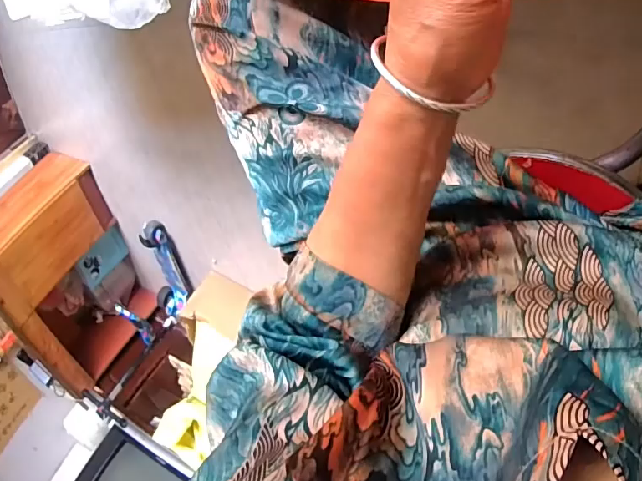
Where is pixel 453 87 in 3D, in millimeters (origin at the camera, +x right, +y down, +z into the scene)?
(63, -74, 235)

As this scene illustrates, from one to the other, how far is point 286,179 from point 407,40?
23.1cm

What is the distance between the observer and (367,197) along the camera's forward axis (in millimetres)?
271

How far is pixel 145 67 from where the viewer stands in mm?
1386

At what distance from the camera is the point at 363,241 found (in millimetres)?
283

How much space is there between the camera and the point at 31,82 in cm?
214.7

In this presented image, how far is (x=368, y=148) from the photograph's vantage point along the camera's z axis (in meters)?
0.26

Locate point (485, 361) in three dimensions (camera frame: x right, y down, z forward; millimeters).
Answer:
(76, 59, 232)

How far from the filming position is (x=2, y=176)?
2.43 m

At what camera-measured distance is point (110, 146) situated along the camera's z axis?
1.93m

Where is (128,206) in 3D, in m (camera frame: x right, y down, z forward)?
(-0.883, -0.138, 2.209)

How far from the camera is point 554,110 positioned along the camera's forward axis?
2.572ft

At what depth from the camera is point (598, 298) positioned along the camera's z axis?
0.903ft
